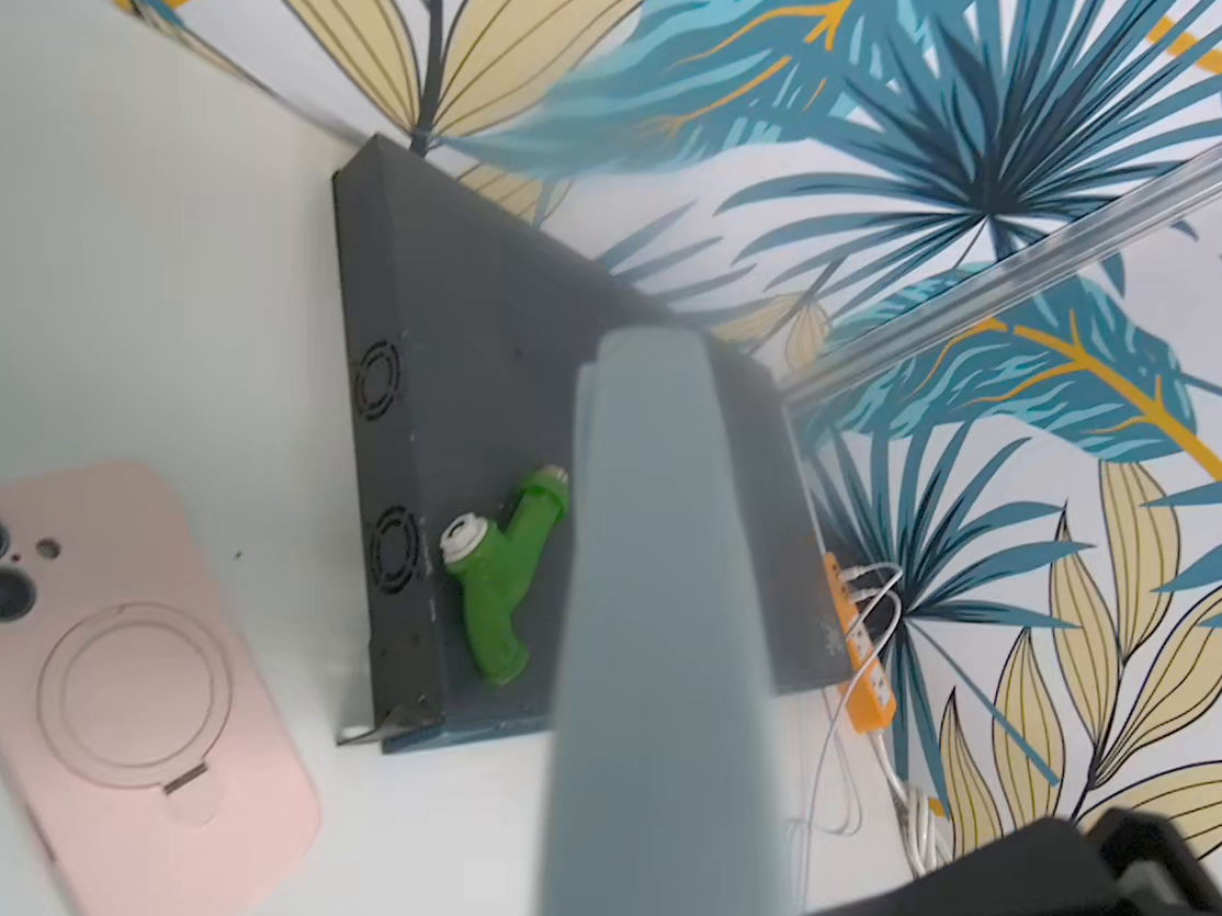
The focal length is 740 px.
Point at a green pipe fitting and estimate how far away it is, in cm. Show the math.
Location: (490, 558)
Endpoints: (443, 554), (532, 578)
Size in the image = sqrt((532 - 443)**2 + (578 - 554)**2) = 92 px
Real size ~ 4.0 cm
Depth = focal length * real size / size in the image = 740 * 4.0 / 92 = 32.2 cm
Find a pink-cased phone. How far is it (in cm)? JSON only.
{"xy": [59, 572], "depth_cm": 23.7}
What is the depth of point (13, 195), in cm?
27.5
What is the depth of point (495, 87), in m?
0.445
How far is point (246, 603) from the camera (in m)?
0.291
